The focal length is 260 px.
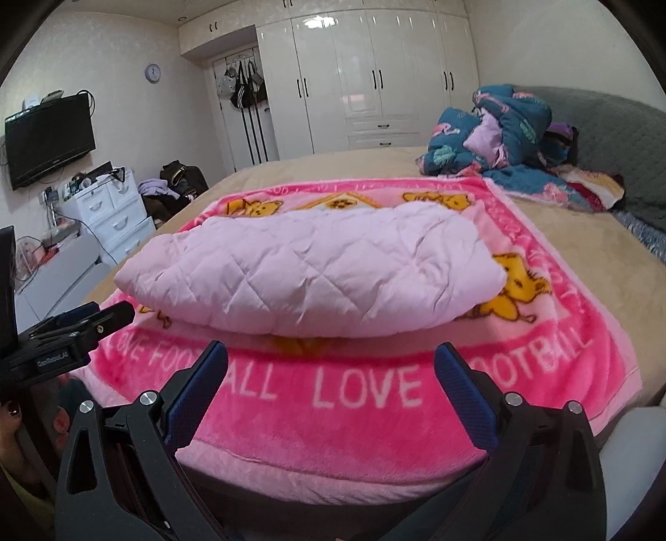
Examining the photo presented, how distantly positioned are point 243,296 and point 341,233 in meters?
0.153

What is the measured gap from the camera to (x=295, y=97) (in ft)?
7.446

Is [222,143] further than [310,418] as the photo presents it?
Yes

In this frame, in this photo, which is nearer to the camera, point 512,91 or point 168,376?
point 168,376

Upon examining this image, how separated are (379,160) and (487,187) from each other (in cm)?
72.9

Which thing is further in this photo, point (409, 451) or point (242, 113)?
point (242, 113)

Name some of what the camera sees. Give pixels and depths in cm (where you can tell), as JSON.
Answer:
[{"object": "door", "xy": [240, 137], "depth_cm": 308.6}, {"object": "wall-mounted television", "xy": [50, 140]}, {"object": "wide bed", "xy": [562, 250]}]

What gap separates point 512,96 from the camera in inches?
32.95

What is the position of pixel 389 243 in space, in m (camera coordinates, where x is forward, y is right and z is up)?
(0.317, 0.074, 0.038)

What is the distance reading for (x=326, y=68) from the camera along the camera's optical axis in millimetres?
2061

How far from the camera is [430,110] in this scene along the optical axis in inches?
88.38

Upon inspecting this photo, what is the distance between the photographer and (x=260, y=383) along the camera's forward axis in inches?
10.98

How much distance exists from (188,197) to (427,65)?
2.767 metres

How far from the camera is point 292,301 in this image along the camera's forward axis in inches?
11.34

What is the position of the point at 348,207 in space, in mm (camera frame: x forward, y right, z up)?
(720, 50, 192)

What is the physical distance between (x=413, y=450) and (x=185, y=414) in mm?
216

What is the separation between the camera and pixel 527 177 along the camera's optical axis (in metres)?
0.721

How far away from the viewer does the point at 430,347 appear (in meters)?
0.286
